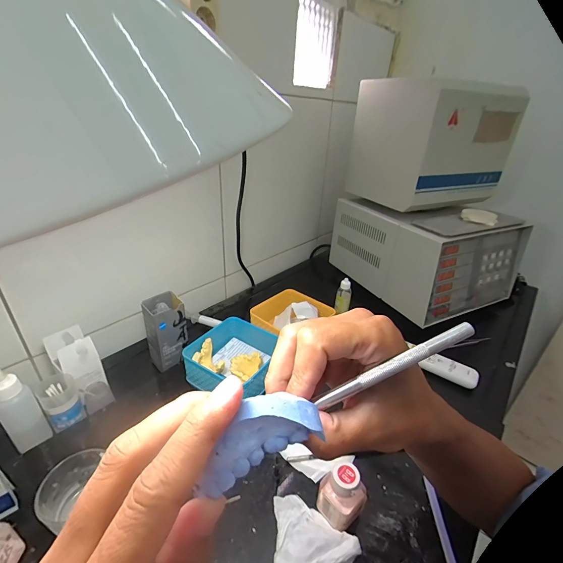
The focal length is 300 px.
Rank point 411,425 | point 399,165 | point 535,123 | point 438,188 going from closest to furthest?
point 411,425 → point 535,123 → point 438,188 → point 399,165

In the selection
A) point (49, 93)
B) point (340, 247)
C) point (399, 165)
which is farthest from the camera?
point (340, 247)

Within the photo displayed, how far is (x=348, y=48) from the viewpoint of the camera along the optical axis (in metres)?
0.76

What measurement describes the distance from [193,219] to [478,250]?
25.05 inches

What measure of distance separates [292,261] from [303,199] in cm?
21.1

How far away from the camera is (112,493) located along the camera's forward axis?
0.11 metres

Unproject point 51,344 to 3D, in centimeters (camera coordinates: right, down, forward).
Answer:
(-34.9, 9.5, 46.3)

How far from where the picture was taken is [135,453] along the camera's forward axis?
0.370 ft

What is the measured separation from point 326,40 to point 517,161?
1.753ft

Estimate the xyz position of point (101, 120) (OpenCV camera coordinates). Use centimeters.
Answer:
(-7.0, -6.2, 11.8)

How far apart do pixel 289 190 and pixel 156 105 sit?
948 mm

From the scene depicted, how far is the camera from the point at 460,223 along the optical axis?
0.66 m

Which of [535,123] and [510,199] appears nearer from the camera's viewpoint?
[535,123]

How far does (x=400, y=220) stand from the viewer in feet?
2.20

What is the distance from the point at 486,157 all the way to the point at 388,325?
2.321 feet

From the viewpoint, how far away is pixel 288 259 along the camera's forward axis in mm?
1051

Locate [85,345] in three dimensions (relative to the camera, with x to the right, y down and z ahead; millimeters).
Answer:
(-295, 97, 459)

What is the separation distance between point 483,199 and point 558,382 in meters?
0.74

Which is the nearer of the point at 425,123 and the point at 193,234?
the point at 425,123

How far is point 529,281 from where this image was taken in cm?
89.8

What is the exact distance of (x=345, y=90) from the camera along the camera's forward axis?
2.636 ft

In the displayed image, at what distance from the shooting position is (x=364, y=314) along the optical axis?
194 mm

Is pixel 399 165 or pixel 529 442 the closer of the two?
pixel 399 165
